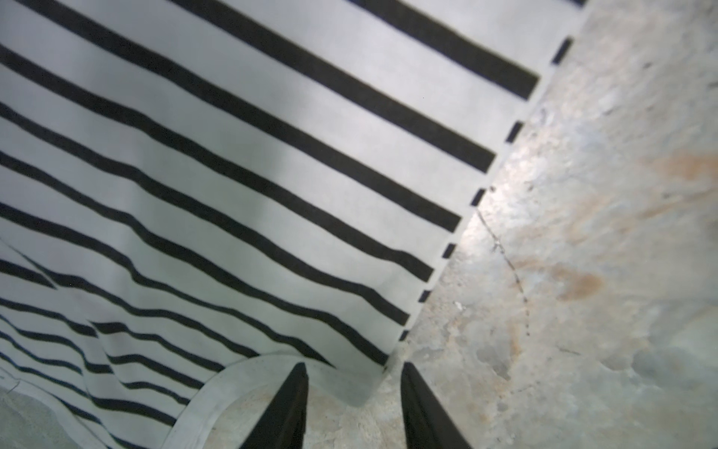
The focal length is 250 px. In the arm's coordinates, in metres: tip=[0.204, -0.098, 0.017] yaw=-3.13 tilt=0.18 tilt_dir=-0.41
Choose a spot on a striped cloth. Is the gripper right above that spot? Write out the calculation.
Striped cloth: at (250, 158)
Where the gripper would land: (359, 345)
Gap right in the picture: about -0.036 m
Gap up in the picture: about 0.071 m
Picture right, in the arm's axes = (cos(yaw), sin(yaw)) = (cos(-3.13), sin(-3.13)) = (-1.000, -0.012)
Picture up, in the arm's axes = (-sin(yaw), cos(yaw)) = (0.012, -1.000)
Move = gap right * picture right + gap up * picture up = -0.036 * (-1.000, -0.012) + 0.071 * (0.012, -1.000) = (0.037, -0.071) m
Target = tip + move = (0.204, -0.098) + (0.037, -0.071) = (0.241, -0.169) m
Length of the move = sqrt(0.037^2 + (-0.071)^2) = 0.080 m
Lined up (within 0.02 m)? 0.080 >= 0.02, so no
